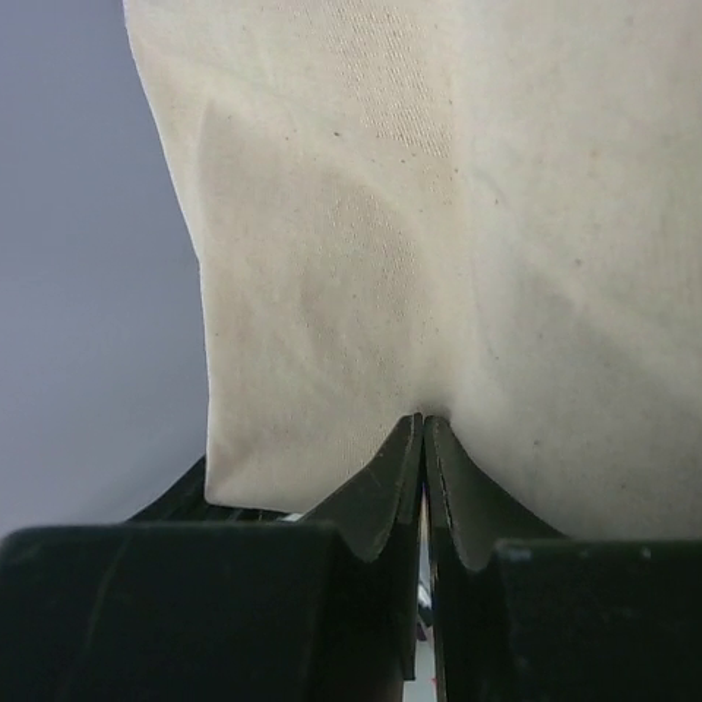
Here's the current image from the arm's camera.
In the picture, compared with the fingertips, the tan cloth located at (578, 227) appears higher.
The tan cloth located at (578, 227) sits 9 centimetres from the camera.
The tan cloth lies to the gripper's right.
